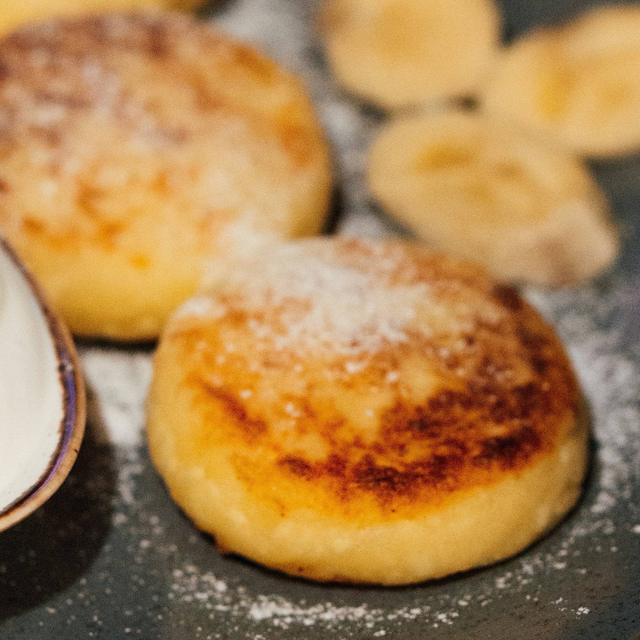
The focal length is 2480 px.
need width of the syrniki pancake seen at x=366, y=414
That'd be about 0.066 m.

What's the end-to-end length of the banana slice seen at x=493, y=198?
I'd guess 0.046 m.

